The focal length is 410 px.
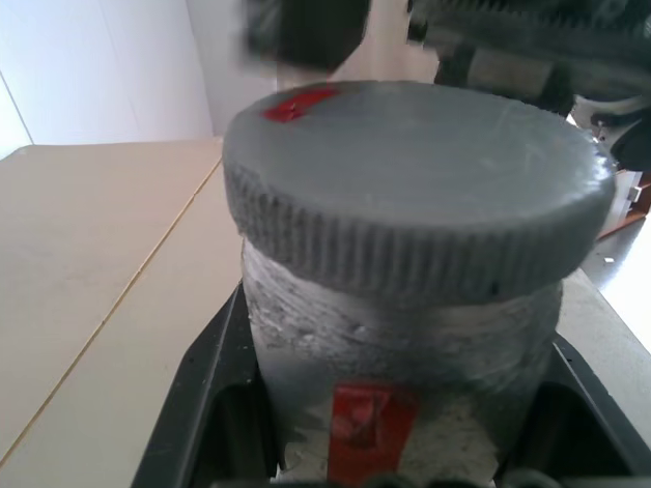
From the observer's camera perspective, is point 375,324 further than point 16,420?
No

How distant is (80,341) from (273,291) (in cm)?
32.7

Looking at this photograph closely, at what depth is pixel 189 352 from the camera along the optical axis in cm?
6.5

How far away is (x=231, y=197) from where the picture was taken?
0.057m

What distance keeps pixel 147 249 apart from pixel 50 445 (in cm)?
21.8

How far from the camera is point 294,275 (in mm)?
53

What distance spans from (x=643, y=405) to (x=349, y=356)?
0.269m

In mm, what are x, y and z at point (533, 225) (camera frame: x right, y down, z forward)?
(26, -2, 50)

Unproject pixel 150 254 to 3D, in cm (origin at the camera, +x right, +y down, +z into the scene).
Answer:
(-17.9, 1.1, 41.8)

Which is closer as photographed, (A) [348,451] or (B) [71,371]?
(A) [348,451]

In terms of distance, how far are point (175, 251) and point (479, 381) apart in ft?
1.321

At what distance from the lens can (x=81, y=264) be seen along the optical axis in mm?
409

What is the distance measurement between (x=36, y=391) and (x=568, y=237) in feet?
1.109

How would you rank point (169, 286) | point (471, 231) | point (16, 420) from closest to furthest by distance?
point (471, 231), point (16, 420), point (169, 286)

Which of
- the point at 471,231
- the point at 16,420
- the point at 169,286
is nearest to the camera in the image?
the point at 471,231

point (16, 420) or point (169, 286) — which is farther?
point (169, 286)

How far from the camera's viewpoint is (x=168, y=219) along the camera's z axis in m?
0.480

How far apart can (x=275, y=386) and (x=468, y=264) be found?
0.033 meters

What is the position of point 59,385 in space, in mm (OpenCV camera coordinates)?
(-185, 99, 280)

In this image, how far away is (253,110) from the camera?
0.210 ft

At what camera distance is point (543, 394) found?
62 millimetres

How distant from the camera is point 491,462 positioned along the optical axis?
0.208ft

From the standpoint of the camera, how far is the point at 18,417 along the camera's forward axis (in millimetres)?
261
